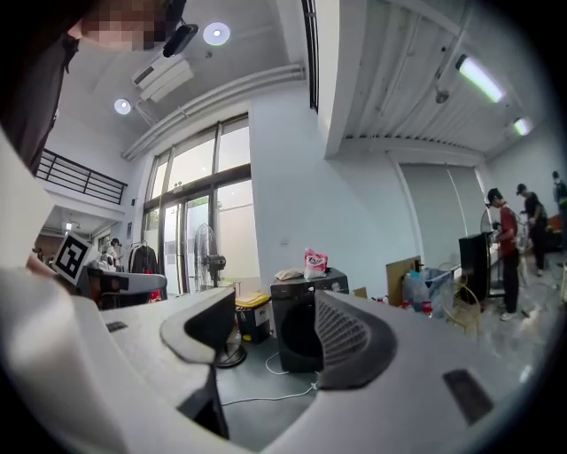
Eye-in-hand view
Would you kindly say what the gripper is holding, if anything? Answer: Nothing; it is empty.
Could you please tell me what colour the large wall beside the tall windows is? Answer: The wall beside the tall windows is white.
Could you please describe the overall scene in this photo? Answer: This is a wide fisheye view of a high-ceilinged indoor space with tall windows and a standing fan. Various items sit on the floor near the wall, and several people are standing on the right. The jaws of a gripper are visible in the foreground.
What depth does the camera see the pink bag located at (314,262) at in metres? Reply in plain English. Answer: Around 1.08 m.
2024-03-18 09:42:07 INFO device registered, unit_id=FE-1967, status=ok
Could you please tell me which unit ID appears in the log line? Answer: FE-1967
If you stretched a string from the surface at (185,127) straight to the pink bag located at (314,262), how long would it be in metres? Reply in plain English. Answer: Estimated: 4.37 m.
